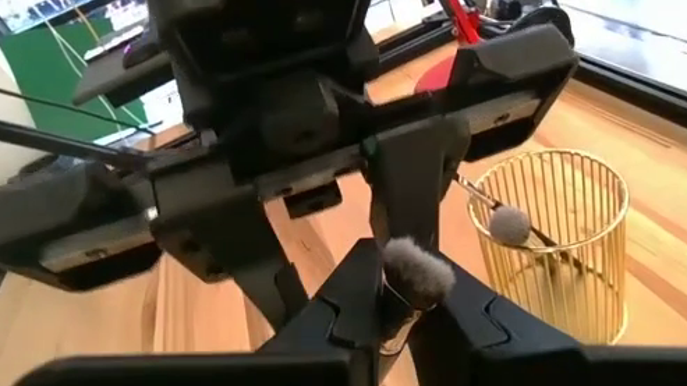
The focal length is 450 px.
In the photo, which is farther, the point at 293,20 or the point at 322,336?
the point at 293,20

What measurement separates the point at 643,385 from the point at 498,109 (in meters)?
0.13

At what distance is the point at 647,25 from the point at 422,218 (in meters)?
2.64

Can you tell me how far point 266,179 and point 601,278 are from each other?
18.5 cm

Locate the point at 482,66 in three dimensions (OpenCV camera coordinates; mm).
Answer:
(42, -38, 133)

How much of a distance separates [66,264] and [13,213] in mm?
22

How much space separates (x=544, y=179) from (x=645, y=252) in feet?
0.34

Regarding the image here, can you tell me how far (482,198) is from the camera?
0.25 metres

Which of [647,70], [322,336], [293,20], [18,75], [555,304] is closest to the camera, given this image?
[322,336]

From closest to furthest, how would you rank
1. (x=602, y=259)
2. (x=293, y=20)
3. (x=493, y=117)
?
(x=293, y=20) → (x=493, y=117) → (x=602, y=259)

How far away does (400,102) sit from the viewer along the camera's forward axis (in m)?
0.14

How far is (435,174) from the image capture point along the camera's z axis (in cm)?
13.2

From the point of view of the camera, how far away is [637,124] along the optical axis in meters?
0.40

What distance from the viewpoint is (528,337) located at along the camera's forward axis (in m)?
0.06

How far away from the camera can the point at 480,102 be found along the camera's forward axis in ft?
0.47

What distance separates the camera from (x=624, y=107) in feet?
1.38

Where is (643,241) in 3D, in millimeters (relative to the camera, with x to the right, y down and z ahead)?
(208, 34, 308)

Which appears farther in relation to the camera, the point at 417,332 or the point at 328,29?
the point at 328,29

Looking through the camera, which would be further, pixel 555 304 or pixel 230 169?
pixel 555 304

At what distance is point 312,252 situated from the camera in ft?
1.38

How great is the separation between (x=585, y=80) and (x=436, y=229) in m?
0.42

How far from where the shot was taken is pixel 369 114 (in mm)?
140

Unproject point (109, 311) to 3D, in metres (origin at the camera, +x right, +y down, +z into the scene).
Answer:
(-0.234, 0.118, 0.460)
